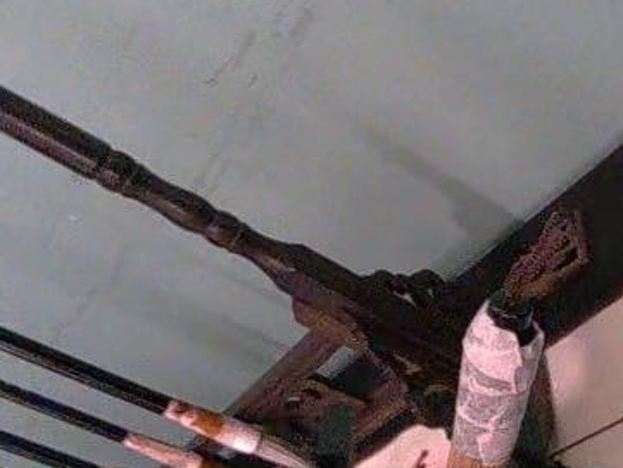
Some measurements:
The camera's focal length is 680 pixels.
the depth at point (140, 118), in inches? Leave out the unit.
14.7
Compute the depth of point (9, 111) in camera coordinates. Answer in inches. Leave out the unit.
8.8
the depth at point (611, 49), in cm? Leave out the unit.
30.6
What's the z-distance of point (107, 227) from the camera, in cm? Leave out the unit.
43.9
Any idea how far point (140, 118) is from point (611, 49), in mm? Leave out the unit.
244
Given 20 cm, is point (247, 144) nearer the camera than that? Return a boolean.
false
